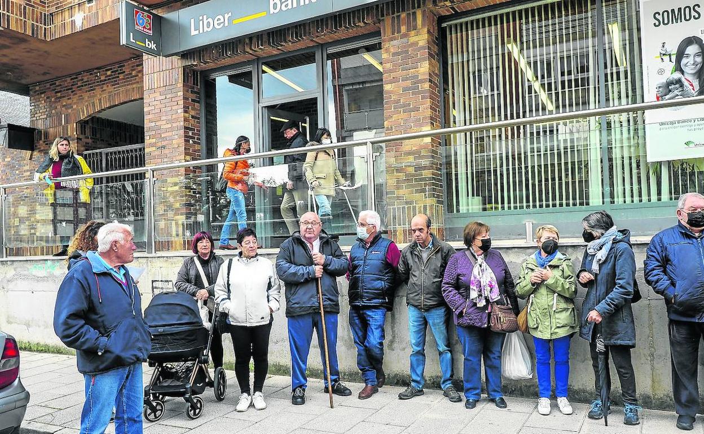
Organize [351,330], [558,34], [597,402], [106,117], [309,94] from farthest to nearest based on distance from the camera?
[106,117] → [309,94] → [558,34] → [351,330] → [597,402]

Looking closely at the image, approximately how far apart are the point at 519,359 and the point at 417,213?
6.36ft

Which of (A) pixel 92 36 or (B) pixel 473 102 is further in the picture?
(A) pixel 92 36

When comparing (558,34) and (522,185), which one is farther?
(558,34)

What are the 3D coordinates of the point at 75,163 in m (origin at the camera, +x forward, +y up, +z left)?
(9.80, 0.91, 4.68)

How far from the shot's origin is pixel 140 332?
13.6 feet

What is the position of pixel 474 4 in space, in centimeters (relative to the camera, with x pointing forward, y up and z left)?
(836, 307, -176)

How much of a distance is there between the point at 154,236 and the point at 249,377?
10.9ft

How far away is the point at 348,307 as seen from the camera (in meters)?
6.92

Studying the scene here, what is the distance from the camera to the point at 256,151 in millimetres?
10555

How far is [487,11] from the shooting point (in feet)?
27.9

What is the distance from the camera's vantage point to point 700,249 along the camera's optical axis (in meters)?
4.78

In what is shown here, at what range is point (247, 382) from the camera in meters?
6.06

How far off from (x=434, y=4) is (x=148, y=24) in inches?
194

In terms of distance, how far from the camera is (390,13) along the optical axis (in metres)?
8.75

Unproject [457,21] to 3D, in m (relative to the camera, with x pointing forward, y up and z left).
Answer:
(8.77, 2.95, -1.60)

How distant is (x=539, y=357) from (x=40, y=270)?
8.09m

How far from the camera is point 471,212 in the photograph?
6402 millimetres

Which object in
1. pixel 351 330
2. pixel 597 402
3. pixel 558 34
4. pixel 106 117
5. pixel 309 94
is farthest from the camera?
pixel 106 117

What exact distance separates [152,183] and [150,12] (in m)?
3.46

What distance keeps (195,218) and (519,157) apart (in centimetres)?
451

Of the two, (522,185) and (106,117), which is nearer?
(522,185)

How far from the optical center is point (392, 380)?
6703 mm
